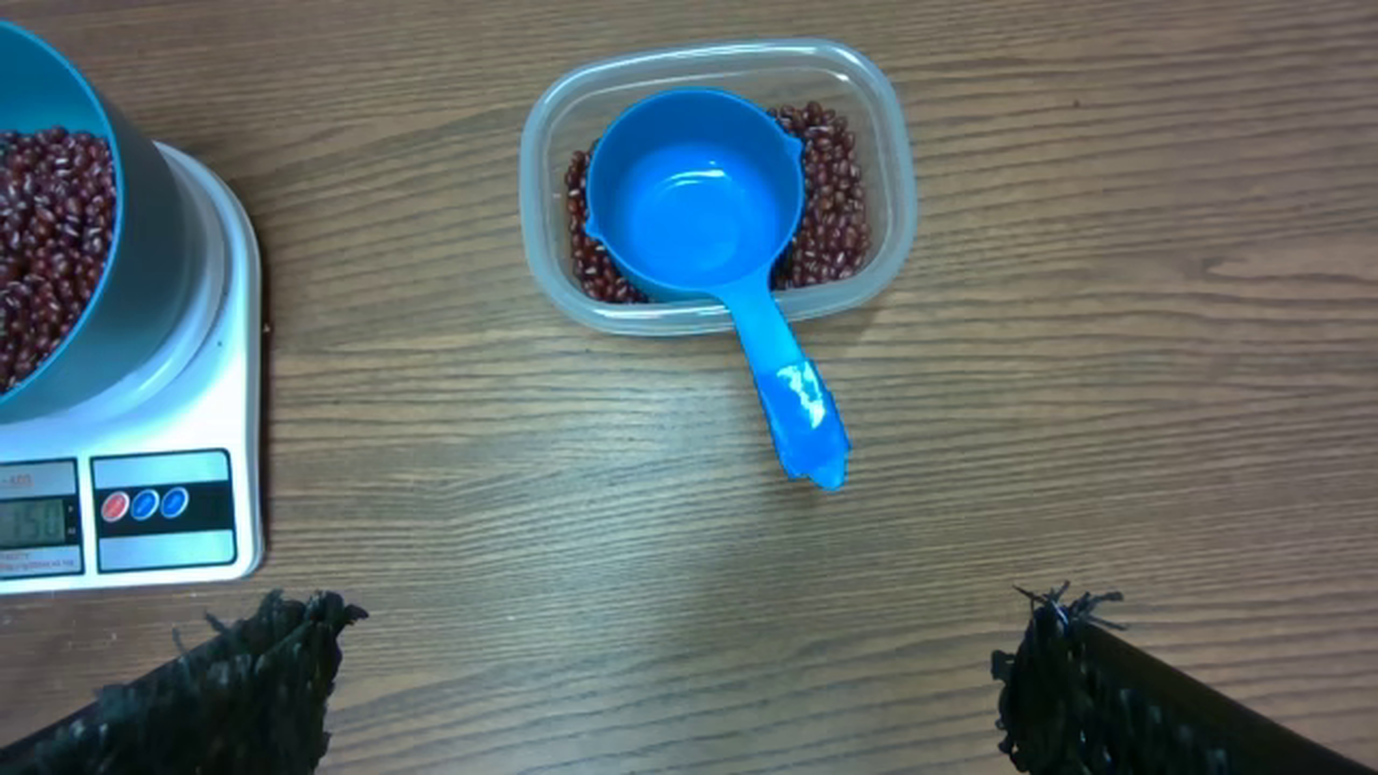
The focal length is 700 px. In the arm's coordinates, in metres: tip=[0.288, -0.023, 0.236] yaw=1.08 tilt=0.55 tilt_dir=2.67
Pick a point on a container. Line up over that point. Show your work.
Container: at (771, 72)
Spot straight below the gripper: (688, 515)
Error right in the image: about 0.035 m
Error up in the image: about 0.193 m
Image right, in the arm's axes = (cos(yaw), sin(yaw)) = (cos(1.08), sin(1.08)) = (0.471, 0.882)
Image up, in the arm's axes = (-sin(yaw), cos(yaw)) = (-0.882, 0.471)
Move = error right * image right + error up * image up = 0.035 * (0.471, 0.882) + 0.193 * (-0.882, 0.471) = (-0.154, 0.122) m
Goal = tip + move = (0.288, -0.023) + (-0.154, 0.122) = (0.134, 0.099) m
Length of the move = sqrt((-0.154)^2 + 0.122^2) = 0.196 m
Lined up before the move (within 0.02 m)? 0.196 >= 0.02, so no
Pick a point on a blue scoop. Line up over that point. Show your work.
Blue scoop: at (696, 175)
Spot straight below the gripper: (688, 515)
Error right in the image: about 0.003 m
Error up in the image: about 0.159 m
Image right, in the arm's axes = (cos(yaw), sin(yaw)) = (cos(1.08), sin(1.08)) = (0.471, 0.882)
Image up, in the arm's axes = (-sin(yaw), cos(yaw)) = (-0.882, 0.471)
Move = error right * image right + error up * image up = 0.003 * (0.471, 0.882) + 0.159 * (-0.882, 0.471) = (-0.139, 0.078) m
Goal = tip + move = (0.288, -0.023) + (-0.139, 0.078) = (0.149, 0.055) m
Length of the move = sqrt((-0.139)^2 + 0.078^2) = 0.159 m
Lined up before the move (within 0.02 m)? 0.159 >= 0.02, so no
